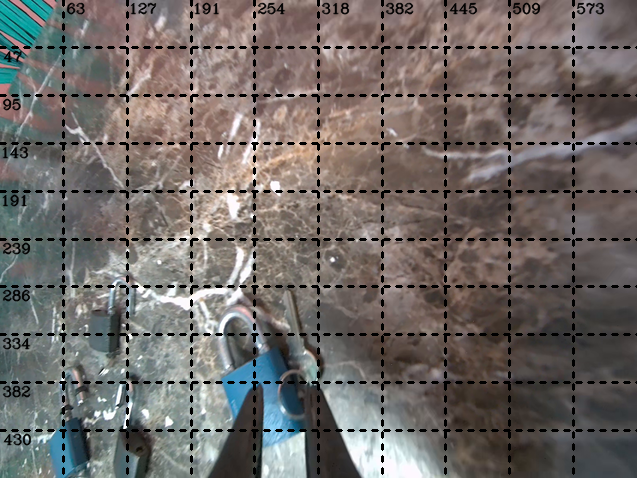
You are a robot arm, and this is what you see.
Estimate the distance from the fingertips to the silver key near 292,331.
3.7 cm

